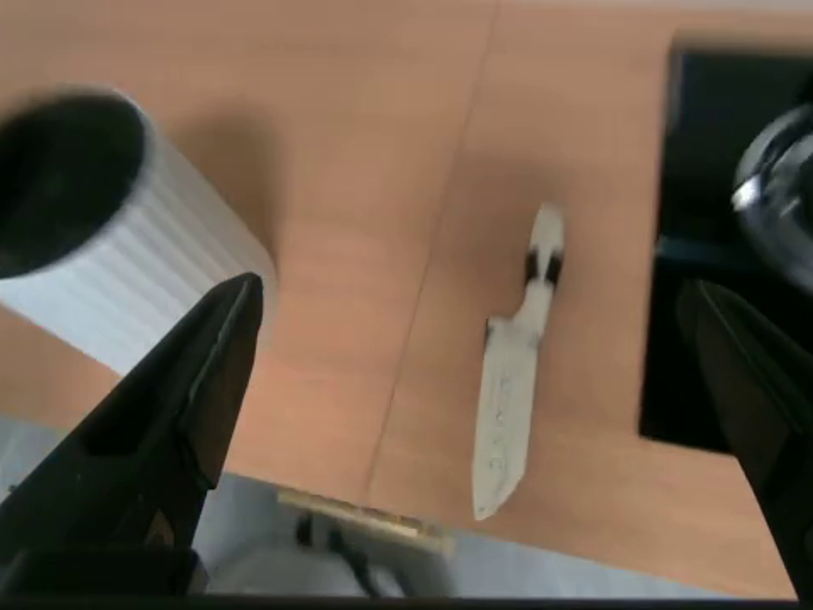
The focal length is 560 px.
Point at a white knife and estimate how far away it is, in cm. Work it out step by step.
Position in the image: (512, 338)
Edges: (484, 517), (540, 207)
Size in pixels = √((540 - 484)² + (517 - 207)²) = 315 px
Real size ≈ 28.1 cm
Distance from the camera = focal length · real size / size in pixels = 560 · 28.1 / 315 = 50.0 cm
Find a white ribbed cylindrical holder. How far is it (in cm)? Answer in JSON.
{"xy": [109, 295], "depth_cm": 33.3}
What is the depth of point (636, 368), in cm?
45.3
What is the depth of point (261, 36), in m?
0.694
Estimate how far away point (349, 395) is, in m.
0.474
